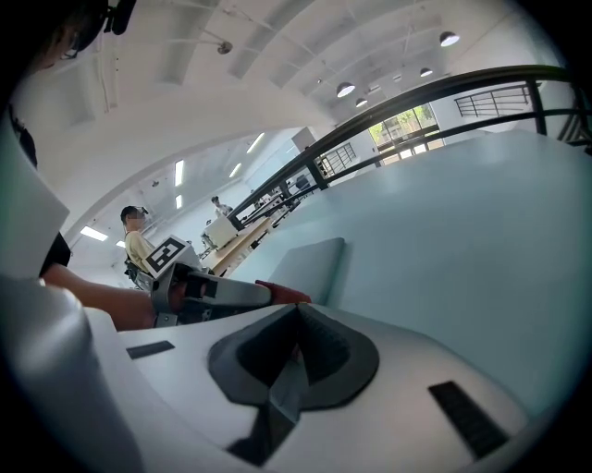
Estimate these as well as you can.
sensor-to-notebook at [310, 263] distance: 26 centimeters.
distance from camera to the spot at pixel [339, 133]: 62 centimeters.
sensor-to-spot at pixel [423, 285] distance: 12 centimeters.
